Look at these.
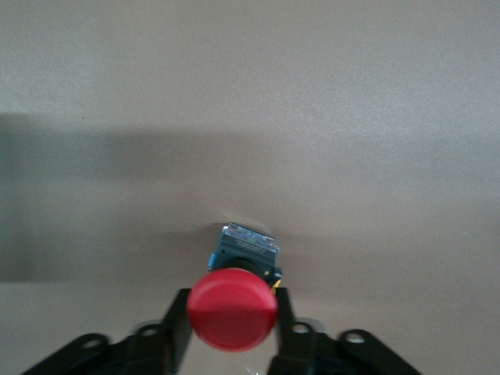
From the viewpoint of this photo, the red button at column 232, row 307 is 13.1 cm away.
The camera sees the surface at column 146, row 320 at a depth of 21.3 cm.
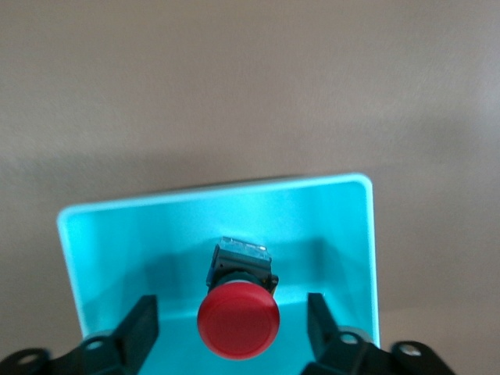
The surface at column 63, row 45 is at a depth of 18.8 cm.
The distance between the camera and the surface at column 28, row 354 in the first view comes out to 21.5 cm.
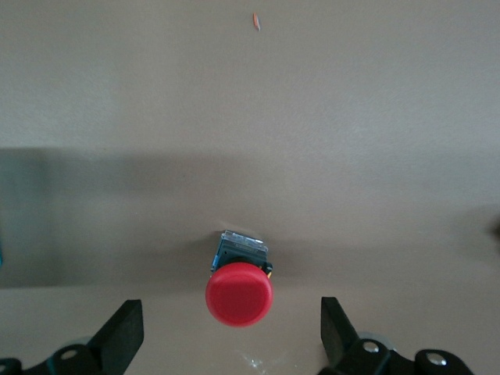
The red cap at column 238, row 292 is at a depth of 17.3 cm.
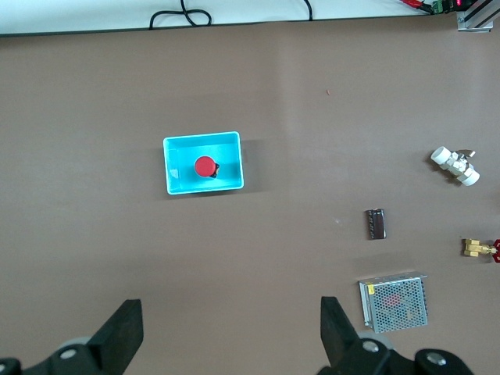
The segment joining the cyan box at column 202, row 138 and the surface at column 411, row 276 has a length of 51.3 cm.
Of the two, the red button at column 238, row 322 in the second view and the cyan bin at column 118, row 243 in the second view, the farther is the cyan bin.
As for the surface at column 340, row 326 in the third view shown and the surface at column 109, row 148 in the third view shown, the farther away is the surface at column 109, row 148 in the third view shown.
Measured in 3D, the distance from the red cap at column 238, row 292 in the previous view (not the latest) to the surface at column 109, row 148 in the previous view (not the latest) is 14.8 cm.
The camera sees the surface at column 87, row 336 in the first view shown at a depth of 10.9 cm.
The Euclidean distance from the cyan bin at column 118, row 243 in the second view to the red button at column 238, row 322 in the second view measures 8.8 cm.
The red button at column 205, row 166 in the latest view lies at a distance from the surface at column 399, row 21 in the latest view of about 52.4 cm.
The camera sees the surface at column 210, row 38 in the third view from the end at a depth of 19.2 cm.
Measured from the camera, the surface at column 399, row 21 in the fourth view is 65.1 cm away.
